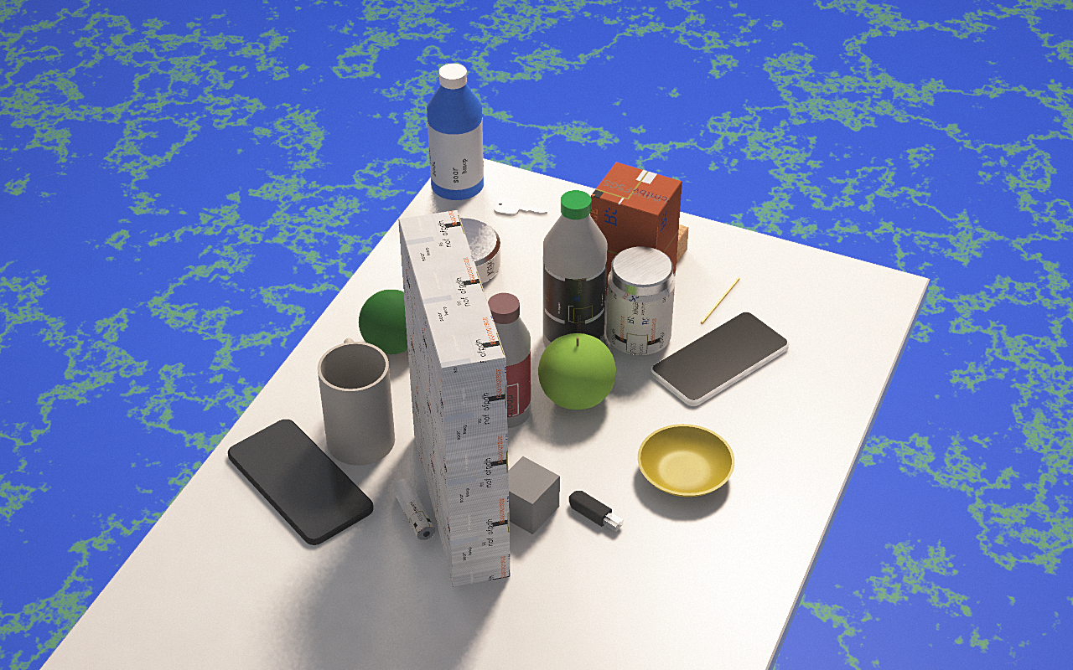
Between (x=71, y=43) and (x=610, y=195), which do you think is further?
(x=71, y=43)

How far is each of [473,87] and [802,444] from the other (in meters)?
1.792

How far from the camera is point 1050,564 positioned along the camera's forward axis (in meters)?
2.428

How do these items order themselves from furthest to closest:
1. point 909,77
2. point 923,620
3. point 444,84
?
point 909,77, point 923,620, point 444,84

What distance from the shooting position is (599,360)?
1648 mm

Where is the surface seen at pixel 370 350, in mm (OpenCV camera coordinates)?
(-158, 15, 1613)

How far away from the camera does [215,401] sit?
8.769 ft

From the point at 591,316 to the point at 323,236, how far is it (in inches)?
52.85

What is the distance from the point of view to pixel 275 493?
159.7 centimetres

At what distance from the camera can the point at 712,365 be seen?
5.652 ft

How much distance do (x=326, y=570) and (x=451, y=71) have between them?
1.963ft

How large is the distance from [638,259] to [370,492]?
14.09 inches

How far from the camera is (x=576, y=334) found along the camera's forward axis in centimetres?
167.1

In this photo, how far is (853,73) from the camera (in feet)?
10.940

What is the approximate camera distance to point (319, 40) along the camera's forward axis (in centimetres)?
342.3

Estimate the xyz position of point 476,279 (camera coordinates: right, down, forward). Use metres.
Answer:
(-0.050, -0.047, 1.415)

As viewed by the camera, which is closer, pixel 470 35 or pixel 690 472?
pixel 690 472
